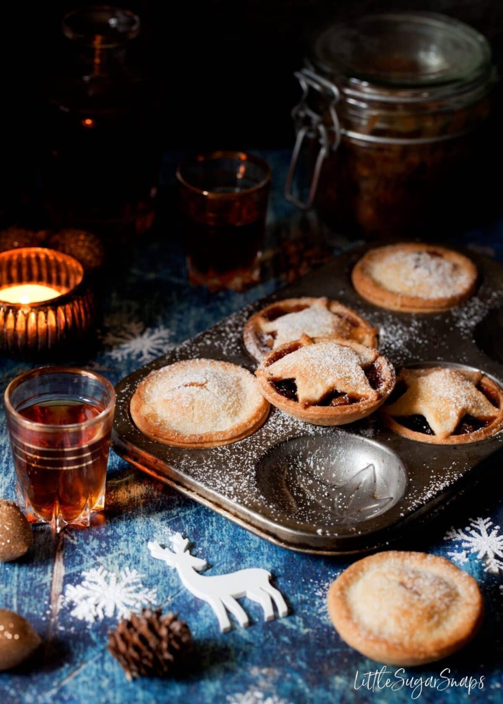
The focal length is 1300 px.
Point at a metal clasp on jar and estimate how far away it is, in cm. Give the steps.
Pixel: (313, 130)
Edges: (303, 208), (320, 76)
Span in the image = √((320 − 303)² + (208 − 76)²) = 133 px
Real span ≈ 7.5 cm
Depth = focal length × real span ÷ span in the image = 1300 × 7.5 ÷ 133 = 73.3 cm
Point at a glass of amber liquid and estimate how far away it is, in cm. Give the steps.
Pixel: (60, 443)
Edges: (58, 367), (60, 529)
Span in the image = √((60 − 58)² + (529 − 367)²) = 162 px
Real span ≈ 6.9 cm
Depth = focal length × real span ÷ span in the image = 1300 × 6.9 ÷ 162 = 55.4 cm
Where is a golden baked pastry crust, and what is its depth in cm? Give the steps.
Pixel: (405, 606)
Edges: (327, 604), (483, 611)
Span in the image = √((483 − 327)² + (611 − 604)²) = 156 px
Real span ≈ 6.1 cm
Depth = focal length × real span ÷ span in the image = 1300 × 6.1 ÷ 156 = 50.8 cm
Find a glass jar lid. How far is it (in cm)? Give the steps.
Pixel: (403, 51)
Edges: (313, 47), (489, 54)
Span in the image = √((489 − 313)² + (54 − 47)²) = 176 px
Real span ≈ 10.2 cm
Depth = focal length × real span ÷ span in the image = 1300 × 10.2 ÷ 176 = 75.3 cm
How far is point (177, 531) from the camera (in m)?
0.570
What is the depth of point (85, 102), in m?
0.699
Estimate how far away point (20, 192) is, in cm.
74.6
